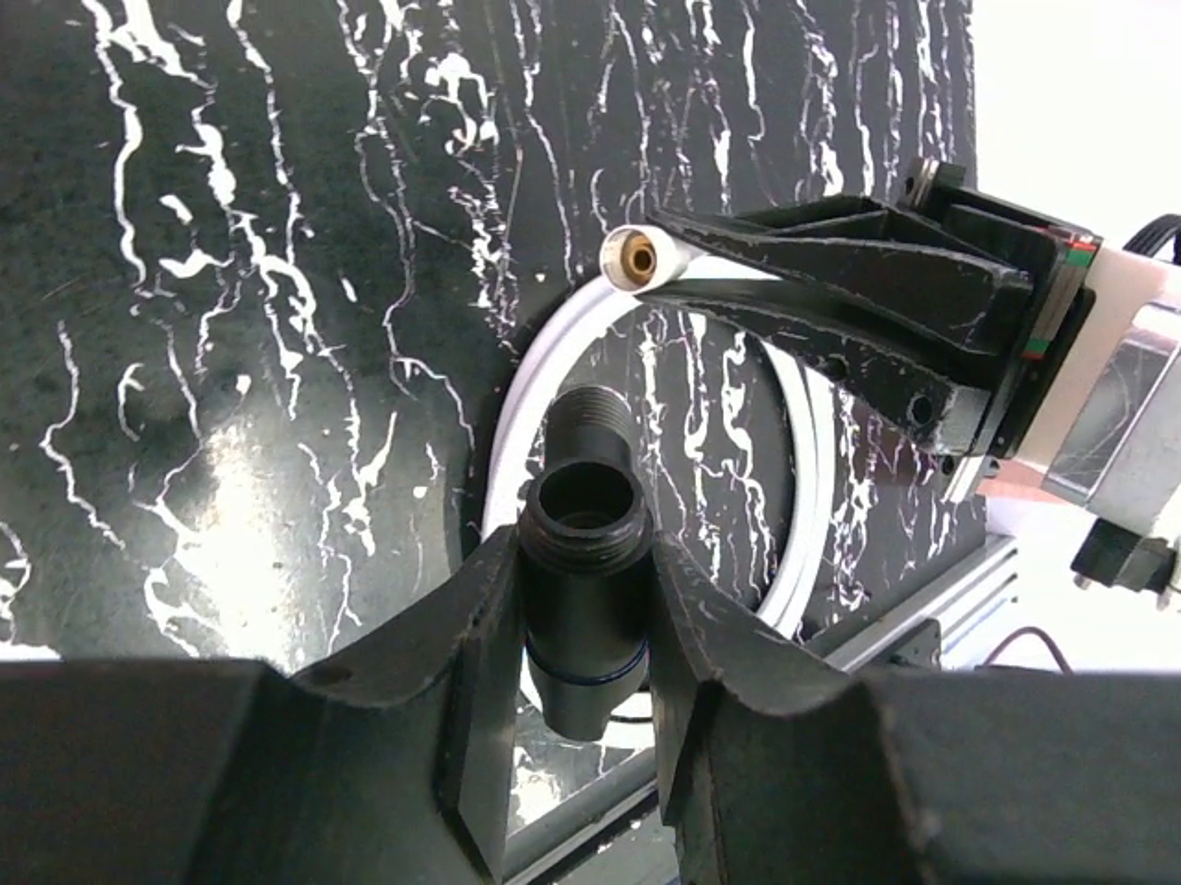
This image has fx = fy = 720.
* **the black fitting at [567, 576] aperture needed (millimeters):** 22
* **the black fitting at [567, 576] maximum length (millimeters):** 77
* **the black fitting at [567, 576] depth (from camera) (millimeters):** 119
